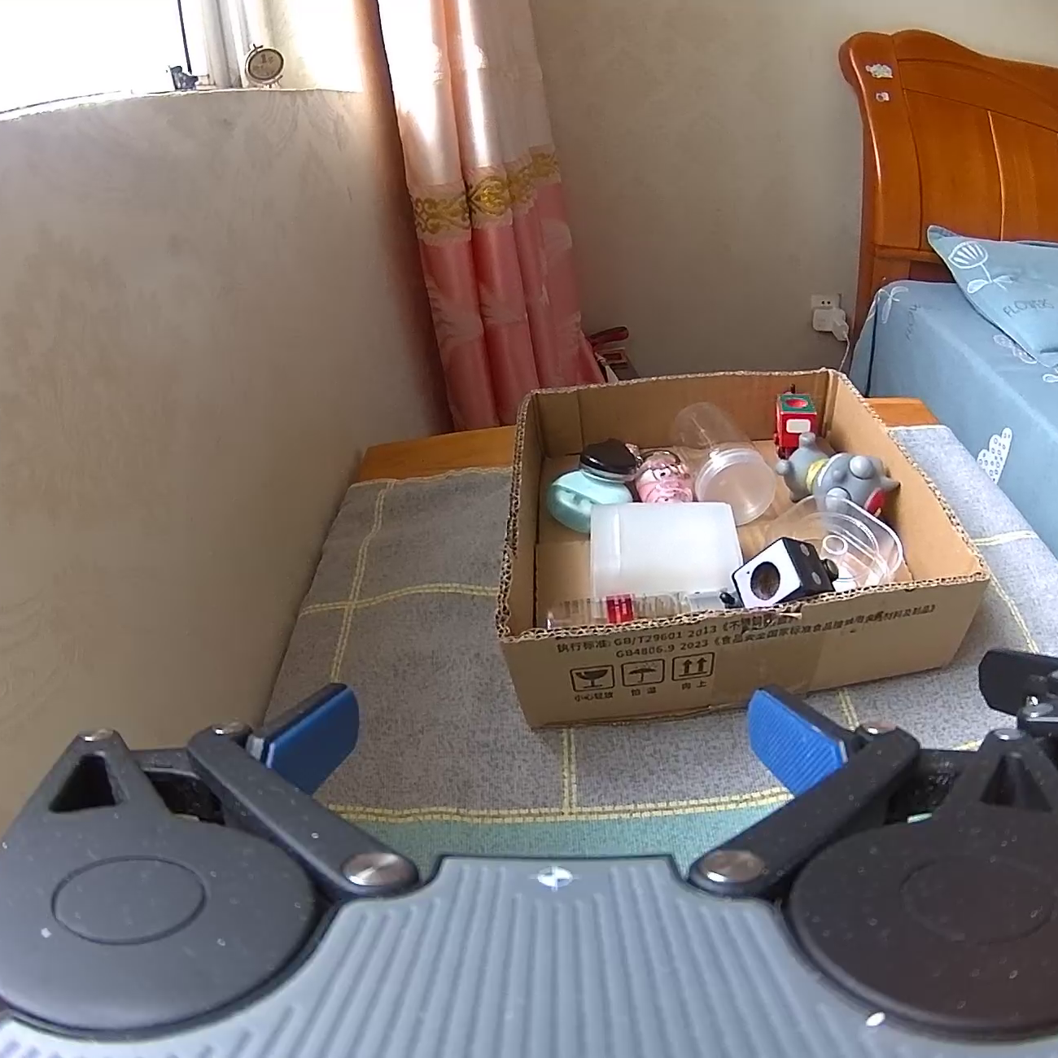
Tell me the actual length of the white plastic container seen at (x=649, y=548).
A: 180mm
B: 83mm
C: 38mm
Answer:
B
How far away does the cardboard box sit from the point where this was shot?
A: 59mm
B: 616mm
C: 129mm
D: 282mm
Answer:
D
